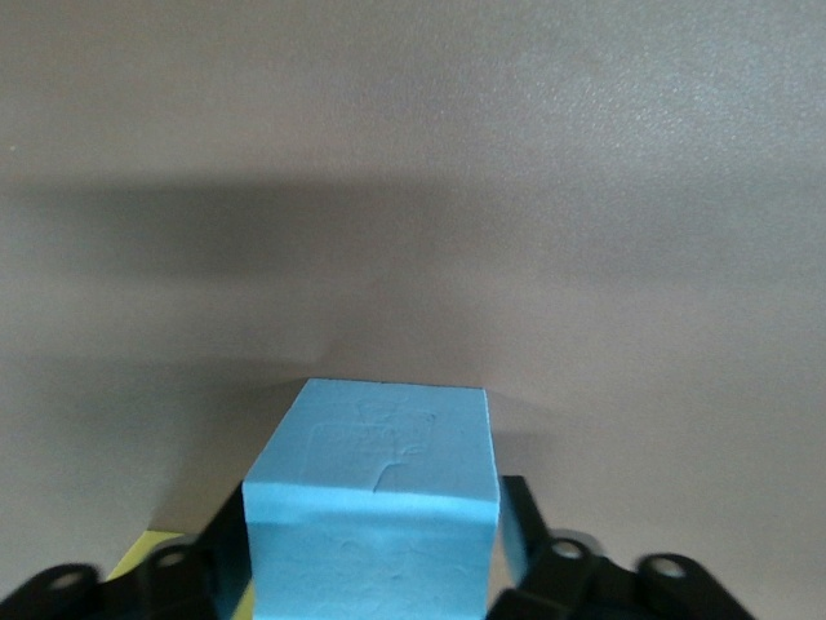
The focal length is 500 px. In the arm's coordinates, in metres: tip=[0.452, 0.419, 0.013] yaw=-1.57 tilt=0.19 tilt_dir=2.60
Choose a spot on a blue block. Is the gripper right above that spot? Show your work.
Blue block: pixel (376, 510)
Where the gripper would land: (383, 494)
Gap right in the picture ≈ 0.006 m
Gap up in the picture ≈ 0.027 m (as if seen from straight overhead; perspective puts the point's pixel below the landing spot)
Picture right, in the arm's axes = (cos(yaw), sin(yaw)) = (cos(-1.57), sin(-1.57)) = (0.001, -1.000)
Picture up, in the arm's axes = (-sin(yaw), cos(yaw)) = (1.000, 0.001)
Move = gap right × picture right + gap up × picture up = 0.006 × (0.001, -1.000) + 0.027 × (1.000, 0.001) = (0.027, -0.006) m
Goal = tip + move = (0.452, 0.419) + (0.027, -0.006) = (0.479, 0.413) m
Length of the move = √(0.027² + (-0.006)²) = 0.028 m
Lined up (within 0.02 m)? 0.028 ≥ 0.02, so no
